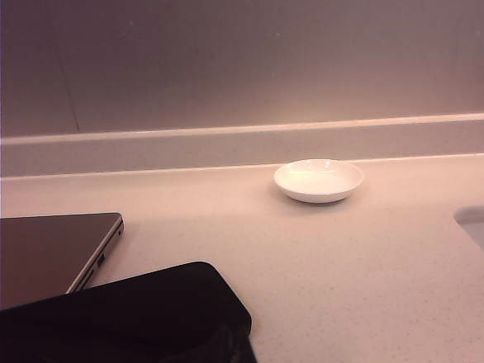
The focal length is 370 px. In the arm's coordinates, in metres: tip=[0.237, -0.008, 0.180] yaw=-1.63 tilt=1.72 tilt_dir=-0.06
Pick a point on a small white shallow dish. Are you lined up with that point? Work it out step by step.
Small white shallow dish: pixel (318, 179)
Spot straight below the gripper: below the image
Gap right in the image ~ 0.057 m
Gap up in the image ~ 0.350 m
Image right, in the arm's axes = (cos(yaw), sin(yaw)) = (cos(-1.63), sin(-1.63)) = (-0.059, -0.998)
Image up, in the arm's axes = (-sin(yaw), cos(yaw)) = (0.998, -0.059)
Move = gap right * image right + gap up * image up = 0.057 * (-0.059, -0.998) + 0.350 * (0.998, -0.059) = (0.346, -0.078) m
Target = tip + move = (0.237, -0.008) + (0.346, -0.078) = (0.583, -0.086) m
Distance to move = sqrt(0.346**2 + (-0.078)**2) = 0.355 m
Lined up (within 0.02 m)? 0.355 >= 0.02, so no
